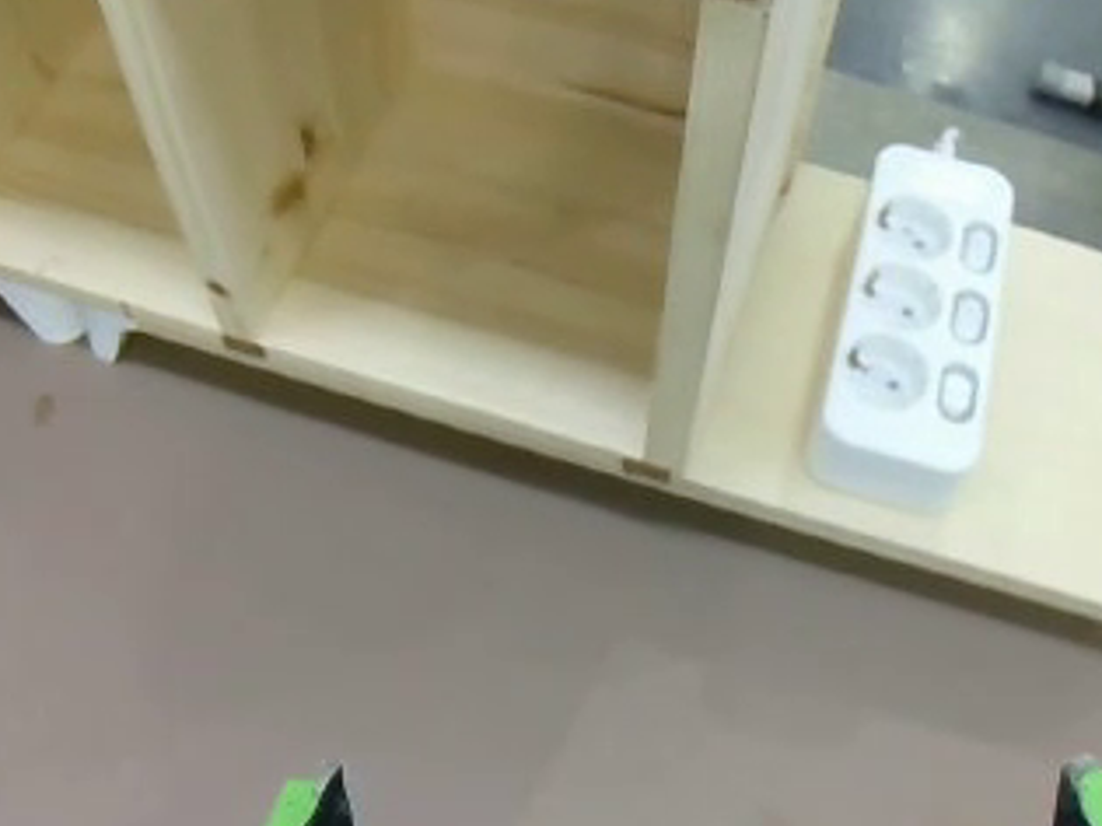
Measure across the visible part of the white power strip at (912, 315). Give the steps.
Real span ≈ 6.7 cm
Opposite edges: (846, 301), (993, 332)
Span in the image = √((993 - 846)² + (332 - 301)²) = 150 px
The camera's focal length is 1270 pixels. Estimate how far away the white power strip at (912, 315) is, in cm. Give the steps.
Depth = focal length · real span / span in the image = 1270 · 6.7 / 150 = 56.7 cm
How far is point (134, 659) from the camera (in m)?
0.535
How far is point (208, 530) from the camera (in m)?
0.568
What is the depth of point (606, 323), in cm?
55.7
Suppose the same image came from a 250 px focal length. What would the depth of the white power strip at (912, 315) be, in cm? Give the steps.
Depth = focal length · real span / span in the image = 250 · 6.7 / 150 = 11.2 cm
